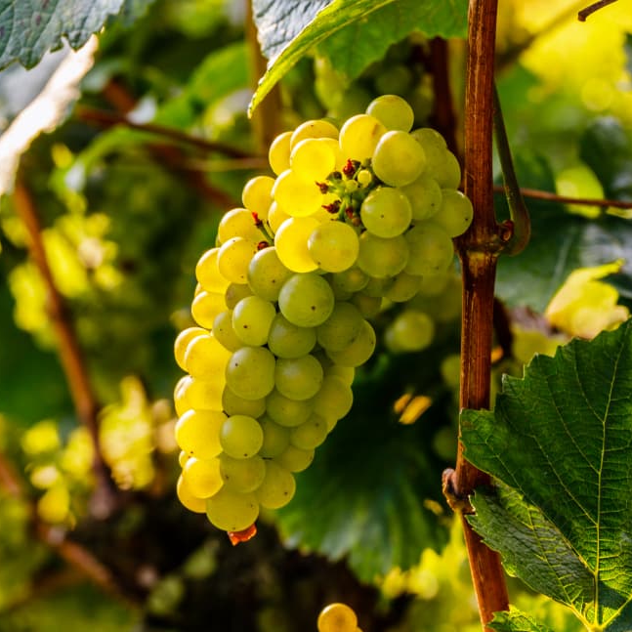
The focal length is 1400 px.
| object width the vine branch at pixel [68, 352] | 0.8 centimetres |
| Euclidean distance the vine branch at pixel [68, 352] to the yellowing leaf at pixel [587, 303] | 24.3 centimetres |
